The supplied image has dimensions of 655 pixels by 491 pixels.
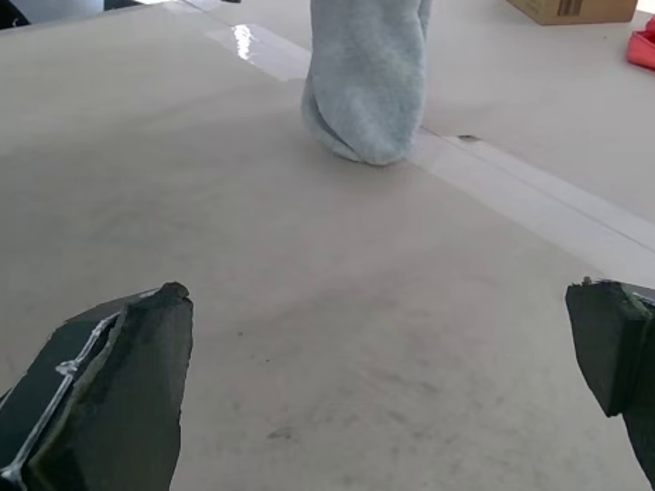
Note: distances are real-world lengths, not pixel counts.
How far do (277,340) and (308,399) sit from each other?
0.032 metres

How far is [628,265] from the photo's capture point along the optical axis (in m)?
0.257

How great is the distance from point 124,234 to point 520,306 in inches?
7.77

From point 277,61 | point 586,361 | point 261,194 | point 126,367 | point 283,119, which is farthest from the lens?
point 277,61

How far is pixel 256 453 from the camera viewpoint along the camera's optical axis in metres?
0.185

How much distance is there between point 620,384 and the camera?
85mm

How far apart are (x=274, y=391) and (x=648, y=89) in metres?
0.391

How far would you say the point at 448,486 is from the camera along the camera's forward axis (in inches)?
6.84

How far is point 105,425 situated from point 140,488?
0.046 feet

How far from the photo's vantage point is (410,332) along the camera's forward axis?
0.227 metres

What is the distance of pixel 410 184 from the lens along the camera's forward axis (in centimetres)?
32.1

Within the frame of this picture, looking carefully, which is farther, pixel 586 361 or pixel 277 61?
pixel 277 61

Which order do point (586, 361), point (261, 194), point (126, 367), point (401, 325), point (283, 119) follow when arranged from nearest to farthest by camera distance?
1. point (126, 367)
2. point (586, 361)
3. point (401, 325)
4. point (261, 194)
5. point (283, 119)

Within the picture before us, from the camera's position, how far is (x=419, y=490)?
0.173 meters

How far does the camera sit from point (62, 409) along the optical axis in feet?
0.203

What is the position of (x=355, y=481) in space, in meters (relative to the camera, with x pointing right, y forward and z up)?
(0.009, 0.176, -0.076)

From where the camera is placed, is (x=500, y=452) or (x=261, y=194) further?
(x=261, y=194)

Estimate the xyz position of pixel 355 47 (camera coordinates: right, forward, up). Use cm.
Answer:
(1.6, 32.7, 11.8)

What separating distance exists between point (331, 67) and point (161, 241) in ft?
0.487

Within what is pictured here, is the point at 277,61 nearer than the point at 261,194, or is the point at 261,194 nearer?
the point at 261,194

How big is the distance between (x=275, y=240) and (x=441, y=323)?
3.75 inches

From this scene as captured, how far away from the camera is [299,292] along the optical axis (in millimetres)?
248

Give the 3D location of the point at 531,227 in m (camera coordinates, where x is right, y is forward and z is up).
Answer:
(0.106, 0.283, 0.009)
